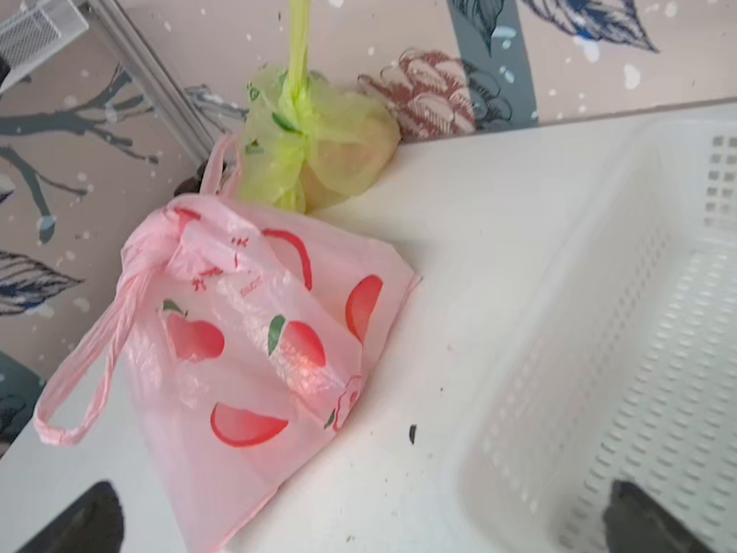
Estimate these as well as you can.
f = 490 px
how much do we shift the wrist sideways to center the fingers on the knot
(in mm) Tell me briefly.

161 mm to the left.

How far is the knot in front of your fingers, counting only the gripper's forward direction (mm)? Tell me briefly.

Close to 303 mm.

